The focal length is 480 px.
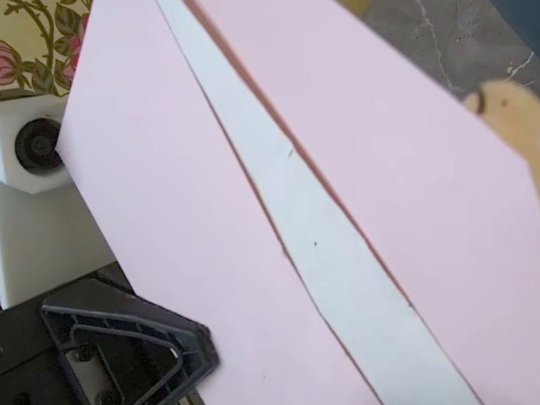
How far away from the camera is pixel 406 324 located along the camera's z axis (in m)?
0.096

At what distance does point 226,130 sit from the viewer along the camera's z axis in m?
0.118

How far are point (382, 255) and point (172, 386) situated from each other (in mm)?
126

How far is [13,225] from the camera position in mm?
214

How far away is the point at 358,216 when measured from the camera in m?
0.093

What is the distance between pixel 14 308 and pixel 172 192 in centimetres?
9.9

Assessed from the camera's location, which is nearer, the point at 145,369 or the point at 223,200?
the point at 223,200

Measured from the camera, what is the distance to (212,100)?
0.388 ft

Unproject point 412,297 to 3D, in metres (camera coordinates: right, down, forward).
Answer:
(0.029, 0.018, 0.091)

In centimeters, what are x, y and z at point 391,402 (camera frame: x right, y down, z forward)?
(3.0, 4.6, 11.1)

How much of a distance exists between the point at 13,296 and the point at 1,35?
1.707 feet

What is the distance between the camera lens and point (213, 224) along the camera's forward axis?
142 millimetres

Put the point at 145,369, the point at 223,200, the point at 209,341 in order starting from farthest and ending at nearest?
the point at 145,369, the point at 209,341, the point at 223,200

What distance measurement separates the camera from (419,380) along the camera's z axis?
0.100 m

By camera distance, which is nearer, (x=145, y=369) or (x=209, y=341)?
(x=209, y=341)

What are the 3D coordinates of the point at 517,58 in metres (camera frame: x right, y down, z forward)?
(0.244, -0.132, 0.446)

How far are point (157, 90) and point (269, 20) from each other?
0.179 feet

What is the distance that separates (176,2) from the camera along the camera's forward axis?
115 mm

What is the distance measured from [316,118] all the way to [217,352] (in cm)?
10.8

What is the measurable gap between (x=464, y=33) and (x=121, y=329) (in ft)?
1.620

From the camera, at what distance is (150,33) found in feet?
0.428

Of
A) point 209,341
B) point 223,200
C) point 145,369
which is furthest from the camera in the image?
point 145,369

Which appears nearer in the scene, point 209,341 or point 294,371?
point 294,371
